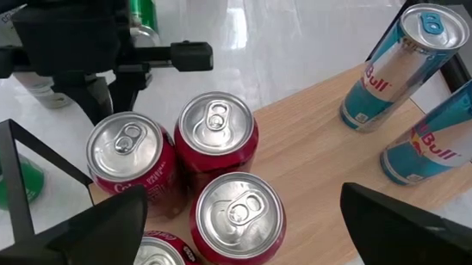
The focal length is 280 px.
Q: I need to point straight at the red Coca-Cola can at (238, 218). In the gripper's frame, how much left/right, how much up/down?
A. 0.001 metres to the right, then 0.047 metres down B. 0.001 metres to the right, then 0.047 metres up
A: A. 0.001 metres to the right, then 0.047 metres down
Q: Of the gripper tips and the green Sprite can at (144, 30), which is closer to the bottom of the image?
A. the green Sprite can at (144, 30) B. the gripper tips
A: B. the gripper tips
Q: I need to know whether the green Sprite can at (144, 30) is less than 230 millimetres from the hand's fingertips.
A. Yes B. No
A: B. No
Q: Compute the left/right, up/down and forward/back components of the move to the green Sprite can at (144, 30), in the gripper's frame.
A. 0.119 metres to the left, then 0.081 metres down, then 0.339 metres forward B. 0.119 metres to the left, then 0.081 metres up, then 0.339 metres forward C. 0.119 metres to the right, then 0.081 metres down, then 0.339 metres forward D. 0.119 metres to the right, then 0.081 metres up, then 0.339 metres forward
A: B. 0.119 metres to the left, then 0.081 metres up, then 0.339 metres forward
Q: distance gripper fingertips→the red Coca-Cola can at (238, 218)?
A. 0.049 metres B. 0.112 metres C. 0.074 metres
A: C. 0.074 metres
